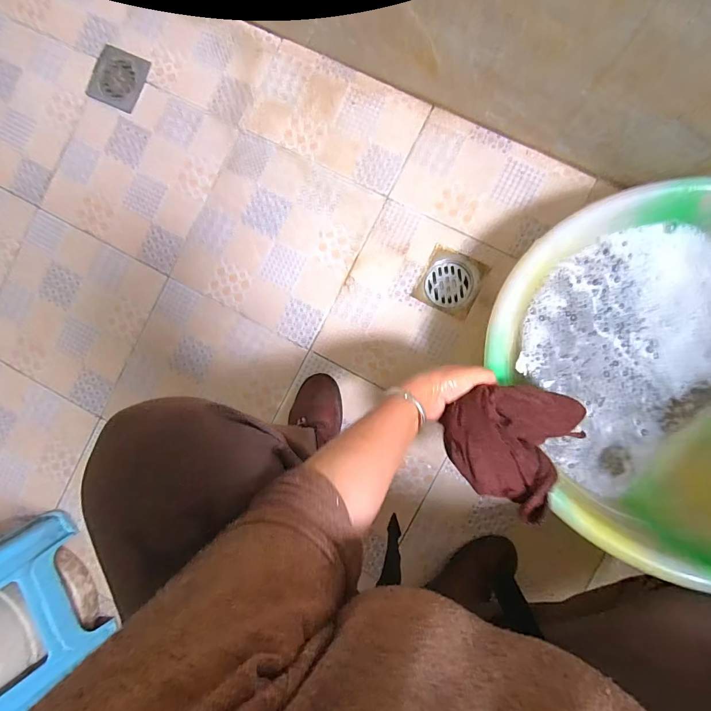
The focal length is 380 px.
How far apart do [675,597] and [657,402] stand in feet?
0.800

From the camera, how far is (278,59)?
690 mm

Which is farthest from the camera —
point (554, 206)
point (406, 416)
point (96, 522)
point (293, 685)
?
point (554, 206)

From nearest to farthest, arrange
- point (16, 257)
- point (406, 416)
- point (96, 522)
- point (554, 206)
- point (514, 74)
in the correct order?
point (96, 522) → point (406, 416) → point (514, 74) → point (554, 206) → point (16, 257)

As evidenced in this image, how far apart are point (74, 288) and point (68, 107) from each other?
354 mm

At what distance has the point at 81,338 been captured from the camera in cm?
73.0

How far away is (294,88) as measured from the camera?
27.03 inches

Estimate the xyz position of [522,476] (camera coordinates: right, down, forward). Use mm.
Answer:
(175, 127, 400)

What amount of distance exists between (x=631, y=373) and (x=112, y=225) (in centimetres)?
91.2

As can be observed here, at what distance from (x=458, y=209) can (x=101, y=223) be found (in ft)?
2.184

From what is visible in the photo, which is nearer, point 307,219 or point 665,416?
point 665,416

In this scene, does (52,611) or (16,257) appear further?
(16,257)

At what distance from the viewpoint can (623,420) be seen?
533 millimetres

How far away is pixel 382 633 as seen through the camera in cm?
18.8

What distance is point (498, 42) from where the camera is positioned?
48.1 centimetres

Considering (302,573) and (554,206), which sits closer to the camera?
(302,573)

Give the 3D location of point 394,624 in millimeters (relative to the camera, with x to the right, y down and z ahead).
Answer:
(20, 140, 198)

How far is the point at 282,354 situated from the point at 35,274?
527 millimetres

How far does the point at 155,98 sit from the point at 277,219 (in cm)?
33.6

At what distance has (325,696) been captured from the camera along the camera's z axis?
144 mm

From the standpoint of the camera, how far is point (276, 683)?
139mm

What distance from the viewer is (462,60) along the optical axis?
21.07 inches

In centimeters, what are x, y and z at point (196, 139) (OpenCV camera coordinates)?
(-29.7, -40.3, 71.0)
